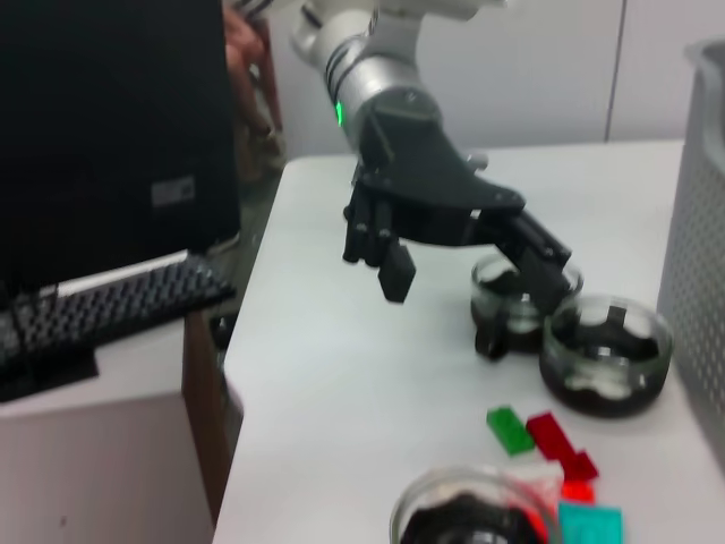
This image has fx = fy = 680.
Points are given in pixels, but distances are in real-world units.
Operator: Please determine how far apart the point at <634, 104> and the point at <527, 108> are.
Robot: About 12 cm
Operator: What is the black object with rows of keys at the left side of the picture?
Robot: A computer keyboard
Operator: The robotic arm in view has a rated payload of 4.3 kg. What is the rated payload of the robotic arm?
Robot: The rated payload of the robotic arm is 4.3 kg.
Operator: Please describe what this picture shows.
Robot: A robotic arm with a dark gripper is positioned above a white table that holds round glass containers and several small coloured pieces, with computer equipment on the left.
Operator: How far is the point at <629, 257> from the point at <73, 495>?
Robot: About 67 cm
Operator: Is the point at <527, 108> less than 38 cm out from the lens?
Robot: No
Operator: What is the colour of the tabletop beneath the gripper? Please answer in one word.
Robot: White
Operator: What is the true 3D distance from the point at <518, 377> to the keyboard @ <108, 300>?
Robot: About 61 cm
